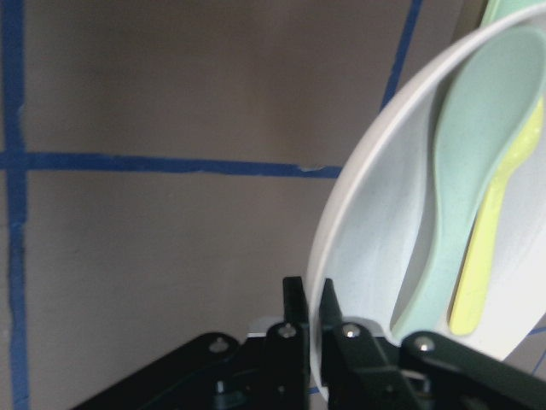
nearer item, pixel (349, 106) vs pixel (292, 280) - Pixel (292, 280).
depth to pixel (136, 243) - 0.262 m.
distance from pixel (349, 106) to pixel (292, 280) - 0.179 m.
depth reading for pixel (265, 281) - 0.323 m.
